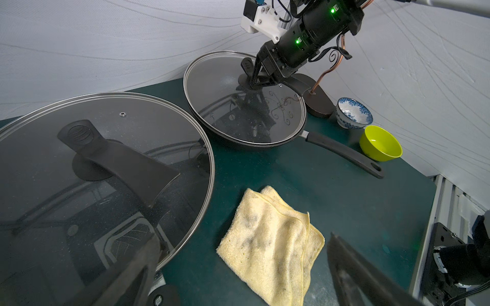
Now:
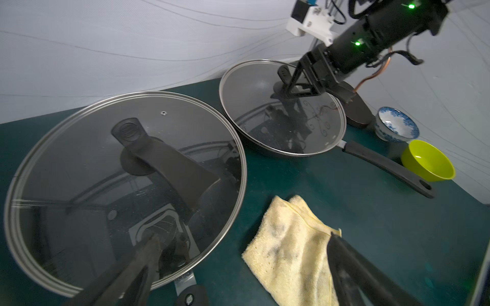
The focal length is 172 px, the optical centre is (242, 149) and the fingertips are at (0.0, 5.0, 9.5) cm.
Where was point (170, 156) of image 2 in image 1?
[128, 157]
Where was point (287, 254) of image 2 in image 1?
[261, 242]
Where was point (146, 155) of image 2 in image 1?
[100, 158]
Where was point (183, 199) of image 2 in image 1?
[140, 198]
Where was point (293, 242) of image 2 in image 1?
[266, 230]
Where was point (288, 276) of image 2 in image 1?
[262, 263]
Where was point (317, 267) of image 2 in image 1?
[288, 250]
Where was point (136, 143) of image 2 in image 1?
[89, 147]
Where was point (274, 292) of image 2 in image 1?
[249, 281]
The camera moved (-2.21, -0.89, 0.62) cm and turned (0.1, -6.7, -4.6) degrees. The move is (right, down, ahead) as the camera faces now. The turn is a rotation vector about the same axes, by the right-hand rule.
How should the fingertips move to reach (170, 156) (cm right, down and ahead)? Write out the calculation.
Match in image 1: (128, 157)
Lens distortion: small, but non-square pixels can throw off triangulation
Estimated depth ~ 20.0 cm
Right of the camera = (x - centre x) * depth / focal length = (170 - 242) * 20.0 / 172 = -8.4 cm
Down from the camera = (y - centre y) * depth / focal length = (156 - 149) * 20.0 / 172 = 0.8 cm
Offset = (right, down, depth) - fingertips = (-8.4, 0.8, 20.0) - (0.0, 5.0, 9.5) = (-8.4, -4.2, 10.5) cm
Between the fingers? no
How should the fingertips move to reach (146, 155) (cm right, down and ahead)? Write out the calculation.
Match in image 1: (100, 158)
Lens distortion: small
Without the rotation = (100, 158) rotated by (-0.1, 6.7, 4.6) degrees = (131, 148)
Disparity in x = 131 - 146 = -15 px
Pixels from centre = 131 - 242 = -111 px
Depth = (focal length * move right - pixels from centre * move ahead) / disparity = (172 * (-2.21) - (-111) * 0.62) / (-15) = (-380.12 - (-68.82)) / (-15) = -311.3 / (-15) = 20.8 cm
Right of the camera ~ -11.8 cm
Down from the camera ~ 0.8 cm
Offset = (right, down, depth) - fingertips = (-11.8, 0.8, 20.8) - (0.0, 5.0, 9.5) = (-11.8, -4.2, 11.3) cm
Between the fingers? no
